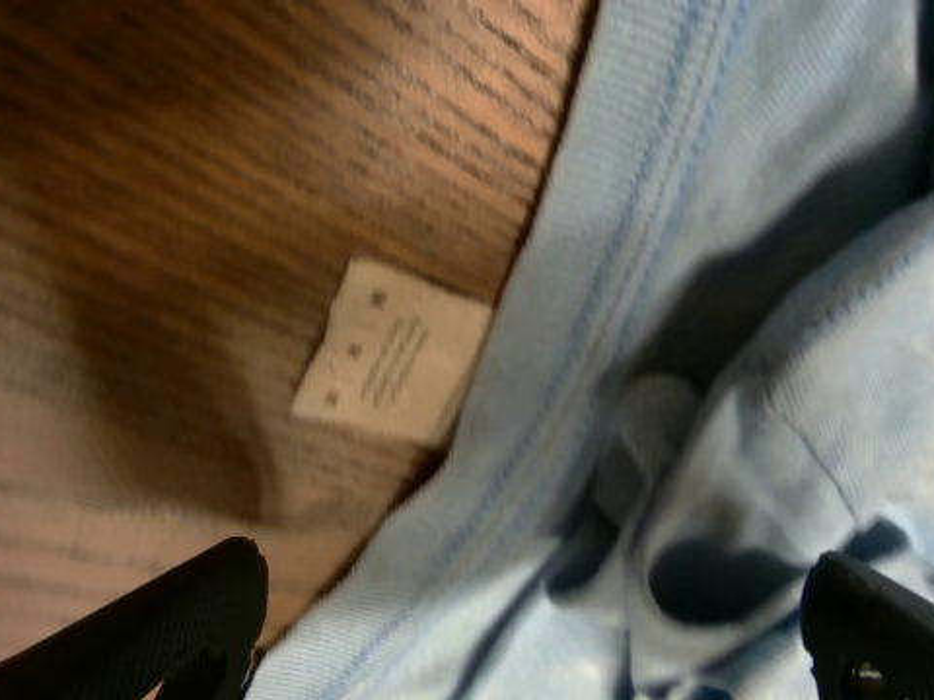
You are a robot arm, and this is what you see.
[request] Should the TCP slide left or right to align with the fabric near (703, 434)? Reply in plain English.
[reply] I'm going with right.
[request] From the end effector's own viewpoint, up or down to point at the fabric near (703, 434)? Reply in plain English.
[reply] Looks like up.
